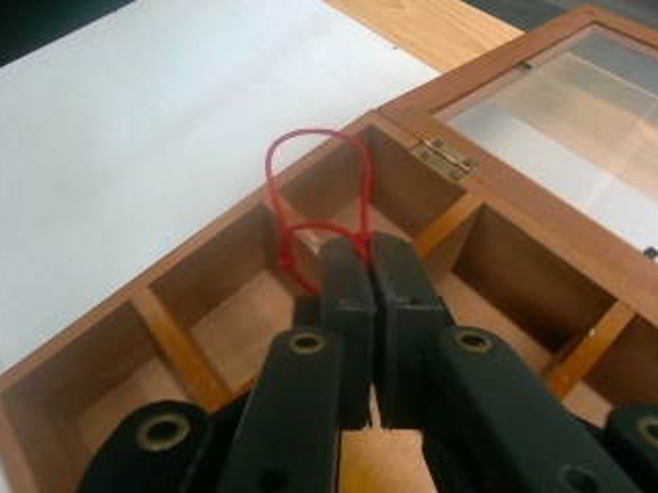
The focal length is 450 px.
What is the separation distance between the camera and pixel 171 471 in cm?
5.1

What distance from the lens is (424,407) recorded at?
0.254ft

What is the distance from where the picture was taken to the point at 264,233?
200 millimetres

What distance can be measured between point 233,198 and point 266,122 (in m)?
0.061

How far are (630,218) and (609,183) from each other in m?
0.023

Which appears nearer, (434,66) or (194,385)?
(194,385)

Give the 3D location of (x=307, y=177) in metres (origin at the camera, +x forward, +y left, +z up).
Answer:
(0.196, 0.010, 0.030)

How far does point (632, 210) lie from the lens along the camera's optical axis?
0.777 ft

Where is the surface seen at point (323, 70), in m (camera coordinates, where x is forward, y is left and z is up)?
(0.305, 0.004, 0.120)

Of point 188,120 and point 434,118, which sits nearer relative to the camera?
point 434,118

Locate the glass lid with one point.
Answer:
(607, 124)

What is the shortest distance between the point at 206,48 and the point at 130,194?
0.441 feet

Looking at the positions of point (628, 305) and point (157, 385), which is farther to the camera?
point (157, 385)

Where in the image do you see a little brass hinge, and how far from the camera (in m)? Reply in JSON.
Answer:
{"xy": [443, 157], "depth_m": 0.190}

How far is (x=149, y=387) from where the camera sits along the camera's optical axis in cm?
19.7

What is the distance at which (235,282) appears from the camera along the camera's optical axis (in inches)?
8.30

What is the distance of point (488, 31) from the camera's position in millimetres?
333

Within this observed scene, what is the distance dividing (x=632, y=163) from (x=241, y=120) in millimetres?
233

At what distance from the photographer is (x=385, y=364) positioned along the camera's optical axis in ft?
0.257
